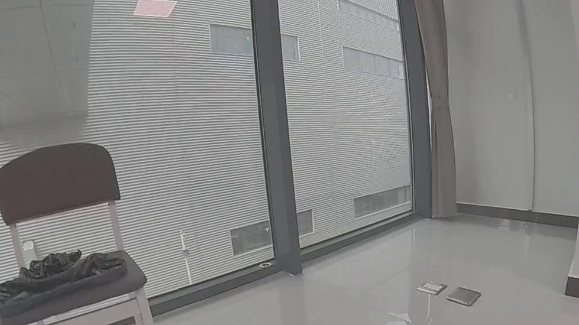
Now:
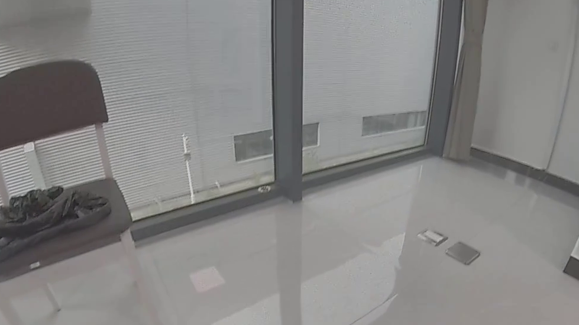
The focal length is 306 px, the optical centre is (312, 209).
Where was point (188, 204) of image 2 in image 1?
[193, 285]
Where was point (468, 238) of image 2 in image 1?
[467, 282]
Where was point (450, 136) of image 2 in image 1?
[435, 198]
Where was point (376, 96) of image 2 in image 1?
[360, 169]
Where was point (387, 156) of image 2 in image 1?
[379, 224]
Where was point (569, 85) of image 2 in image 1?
[535, 127]
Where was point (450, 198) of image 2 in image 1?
[445, 252]
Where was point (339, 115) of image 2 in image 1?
[330, 199]
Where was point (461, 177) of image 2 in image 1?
[453, 233]
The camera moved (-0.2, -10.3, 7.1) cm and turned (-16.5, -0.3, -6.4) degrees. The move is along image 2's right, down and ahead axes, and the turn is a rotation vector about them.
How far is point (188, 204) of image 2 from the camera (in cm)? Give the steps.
Match in image 1: (193, 285)
Lens distortion: too large to triangulate
Depth ≈ 147.8 cm
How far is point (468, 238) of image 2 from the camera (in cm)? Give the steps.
Match in image 1: (467, 282)
Lens distortion: too large to triangulate
Depth ≈ 139.4 cm
